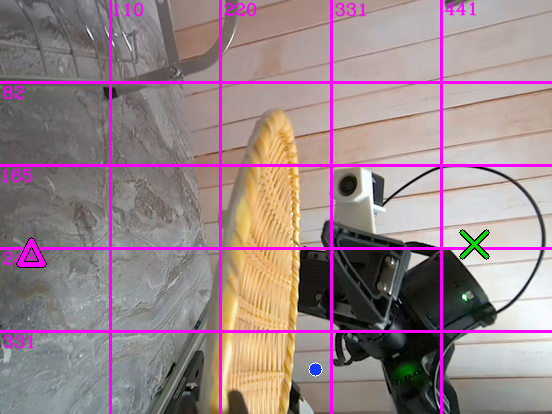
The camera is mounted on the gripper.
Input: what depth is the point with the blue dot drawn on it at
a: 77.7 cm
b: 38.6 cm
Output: a
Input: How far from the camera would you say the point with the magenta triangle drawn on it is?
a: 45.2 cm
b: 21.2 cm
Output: b
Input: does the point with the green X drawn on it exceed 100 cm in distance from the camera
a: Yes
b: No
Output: b
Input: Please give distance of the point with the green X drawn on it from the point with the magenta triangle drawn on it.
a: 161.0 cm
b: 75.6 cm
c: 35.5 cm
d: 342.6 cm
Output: b
